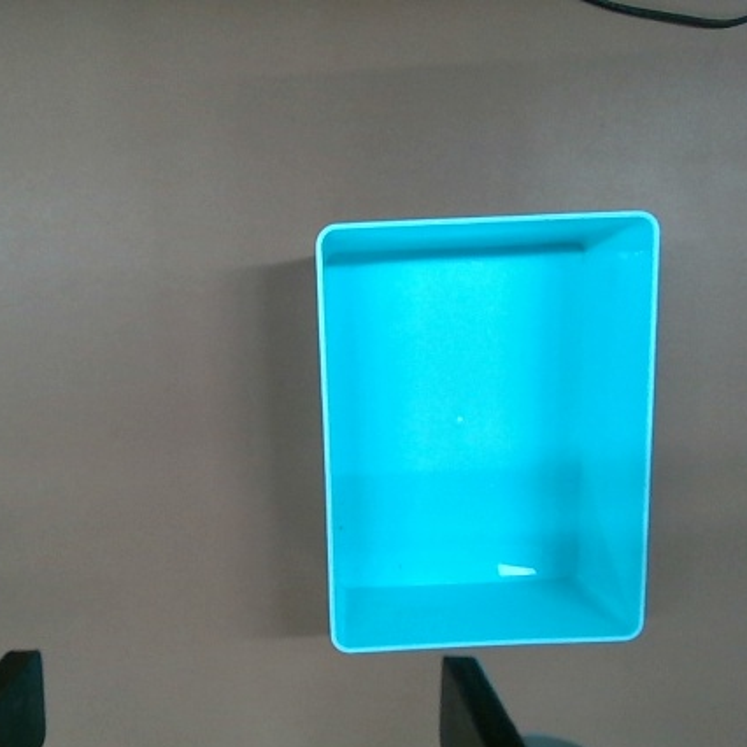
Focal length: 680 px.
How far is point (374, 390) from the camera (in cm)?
58.3
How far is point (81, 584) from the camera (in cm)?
61.0
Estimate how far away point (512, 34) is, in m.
0.542
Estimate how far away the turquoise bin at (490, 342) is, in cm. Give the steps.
True span ~ 25.3 cm
Edge pixels: (325, 438), (650, 425)
Apparent span = sqrt((650 - 325)**2 + (438 - 425)**2) = 325 px
Distance = focal length * true span / apparent span = 680 * 25.3 / 325 = 52.9 cm
